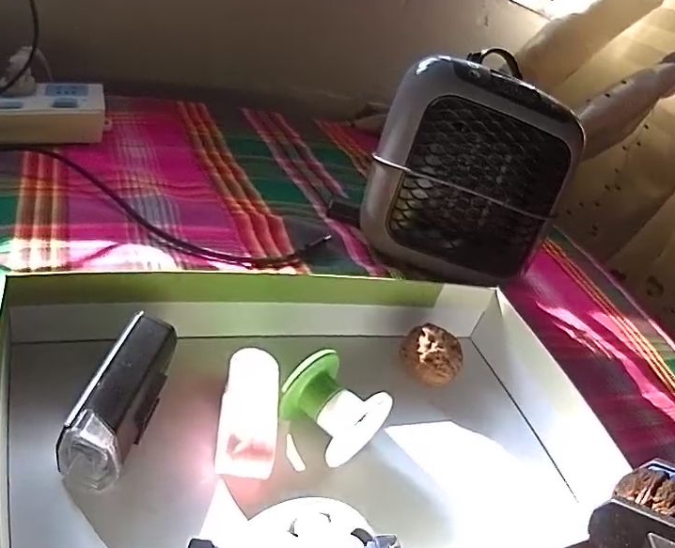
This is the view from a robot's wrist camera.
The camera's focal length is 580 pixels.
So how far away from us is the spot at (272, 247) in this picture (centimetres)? The depth is 33.7 centimetres.
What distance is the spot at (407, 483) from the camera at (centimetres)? Roughly 21.7 centimetres from the viewpoint.
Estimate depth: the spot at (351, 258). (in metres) It's about 0.353 metres away.
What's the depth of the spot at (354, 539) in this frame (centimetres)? 11.0 centimetres, roughly.
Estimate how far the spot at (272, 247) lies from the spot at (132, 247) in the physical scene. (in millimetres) I'd say 84 millimetres.
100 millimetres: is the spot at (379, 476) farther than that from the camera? yes
